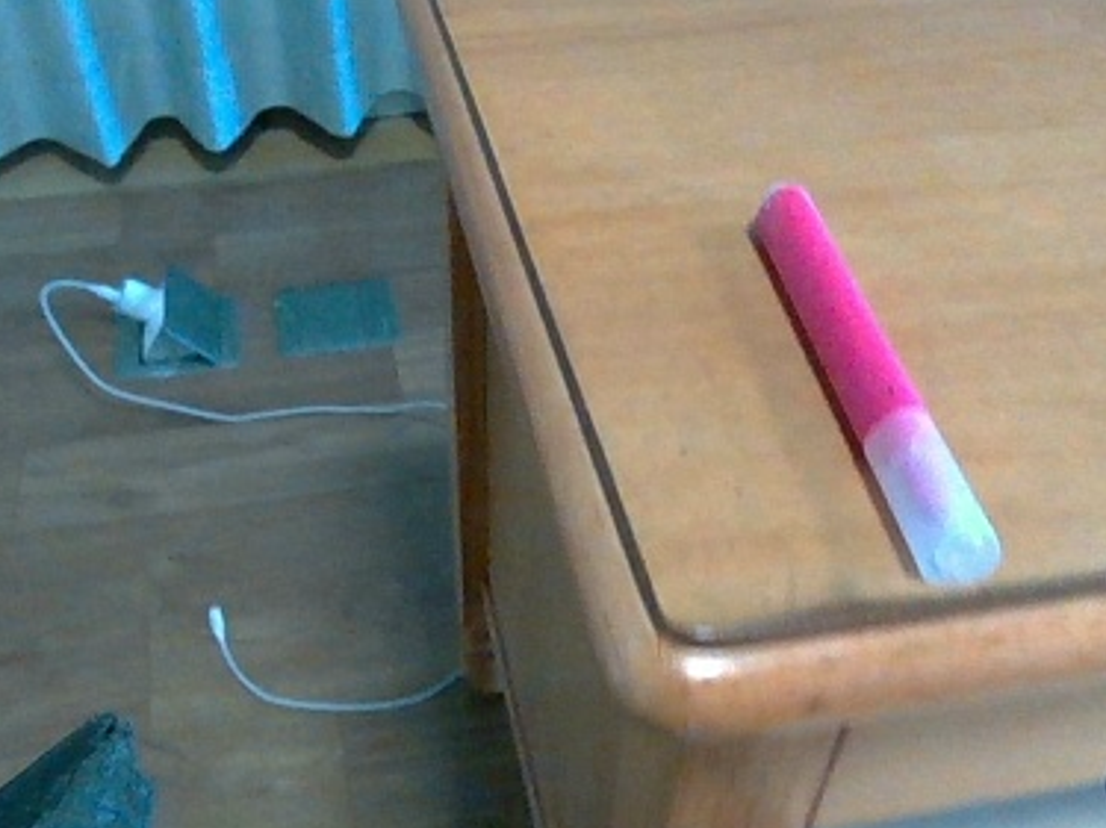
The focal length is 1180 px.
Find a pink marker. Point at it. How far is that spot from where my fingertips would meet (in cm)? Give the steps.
Where the fingertips would meet: pixel (601, 780), depth ≈ 10.2 cm
Pink marker: pixel (942, 517), depth ≈ 23.6 cm
Forward = object depth − fingertip depth = 23.6 − 10.2 = 13.4 cm
Right of the fingertips ≈ 8.0 cm
Down from the fingertips ≈ -2.5 cm
Straight-line distance = √(forward² + right² + down²) = √(13.4² + 8.0² + (-2.5)²) = 15.8 cm
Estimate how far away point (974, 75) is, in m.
0.42
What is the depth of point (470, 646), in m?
0.84
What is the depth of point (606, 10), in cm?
45.9
